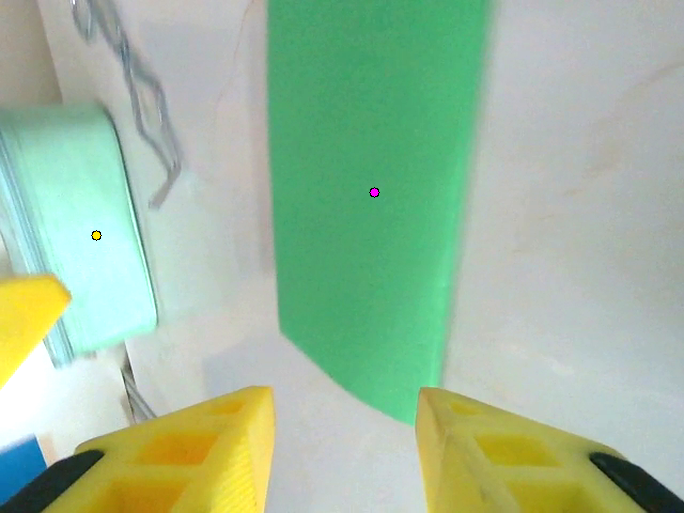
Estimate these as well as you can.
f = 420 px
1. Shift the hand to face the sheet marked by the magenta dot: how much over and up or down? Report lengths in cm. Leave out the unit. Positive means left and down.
-1.1, -2.4
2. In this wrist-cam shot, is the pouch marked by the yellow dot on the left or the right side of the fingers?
left
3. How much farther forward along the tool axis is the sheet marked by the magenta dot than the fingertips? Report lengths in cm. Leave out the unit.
8.0
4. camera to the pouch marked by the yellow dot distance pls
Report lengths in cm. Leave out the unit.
35.6
